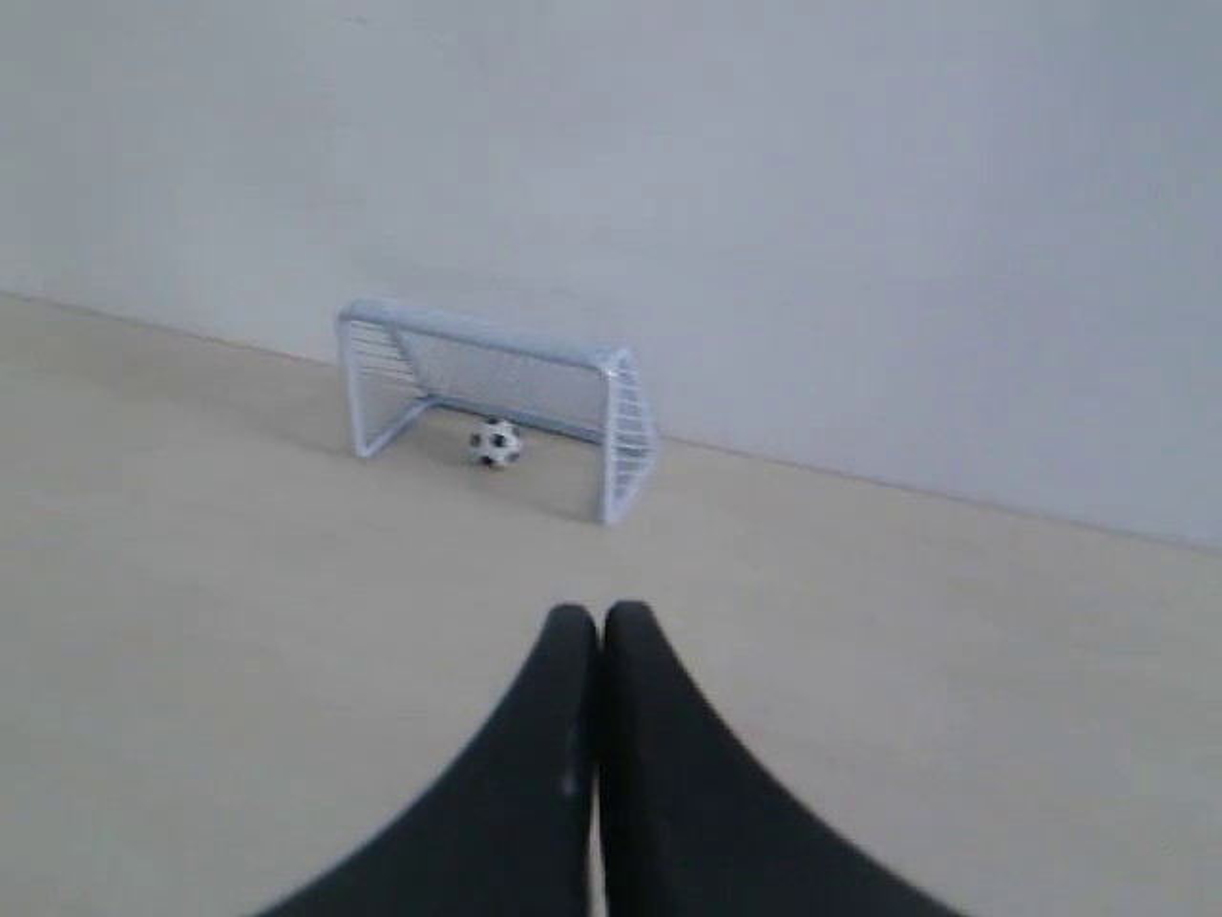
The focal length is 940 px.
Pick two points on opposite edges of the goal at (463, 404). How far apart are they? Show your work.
Actual size ≈ 22.8 cm
Edge pixels: (345, 380), (656, 444)
Apparent size = √((656 − 345)² + (444 − 380)²) = 318 px
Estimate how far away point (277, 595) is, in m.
0.569
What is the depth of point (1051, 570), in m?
0.582
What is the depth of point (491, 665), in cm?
52.0
